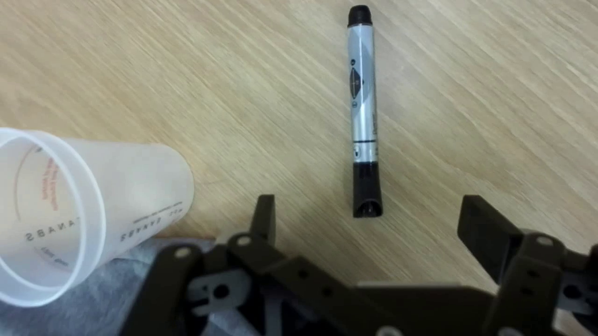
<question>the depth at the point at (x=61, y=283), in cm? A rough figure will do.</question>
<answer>19 centimetres</answer>
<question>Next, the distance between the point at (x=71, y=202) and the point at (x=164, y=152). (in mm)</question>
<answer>72 millimetres</answer>
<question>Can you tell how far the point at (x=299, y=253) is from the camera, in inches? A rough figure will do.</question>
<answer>10 inches</answer>
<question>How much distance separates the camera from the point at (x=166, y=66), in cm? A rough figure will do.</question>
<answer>26 centimetres</answer>
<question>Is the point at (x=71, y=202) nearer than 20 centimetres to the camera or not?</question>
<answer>no</answer>
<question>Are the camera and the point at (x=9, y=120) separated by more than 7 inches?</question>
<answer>yes</answer>
